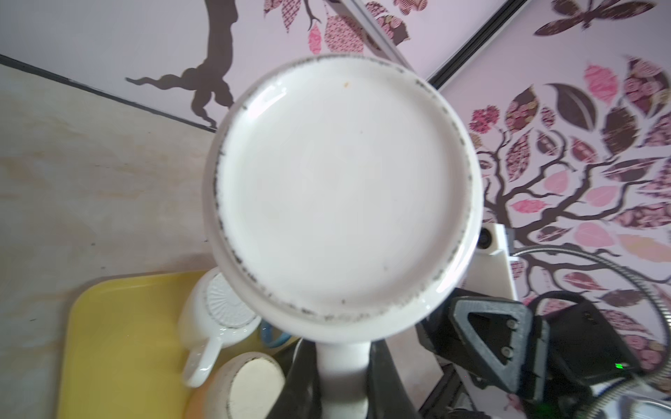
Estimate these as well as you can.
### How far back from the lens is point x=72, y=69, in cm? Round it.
About 42 centimetres.

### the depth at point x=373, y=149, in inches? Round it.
That's 3 inches.

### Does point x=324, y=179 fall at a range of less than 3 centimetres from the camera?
no

